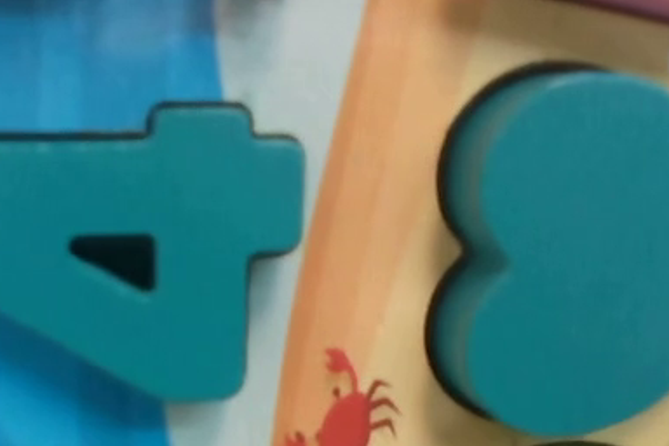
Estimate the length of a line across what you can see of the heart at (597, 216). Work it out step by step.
Actual size ≈ 3.5 cm
Edge pixels: (582, 434), (608, 71)
Size in pixels = √((608 − 582)² + (434 − 71)²) = 364 px
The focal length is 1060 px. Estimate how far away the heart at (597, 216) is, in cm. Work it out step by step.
Distance from the camera = focal length × actual size ÷ size in pixels = 1060 × 3.5 ÷ 364 = 10.2 cm
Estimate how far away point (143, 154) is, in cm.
9.6
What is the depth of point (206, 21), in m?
0.10
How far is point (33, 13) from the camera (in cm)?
9.8
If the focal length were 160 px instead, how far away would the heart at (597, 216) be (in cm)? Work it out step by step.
Distance from the camera = focal length × actual size ÷ size in pixels = 160 × 3.5 ÷ 364 = 1.5 cm
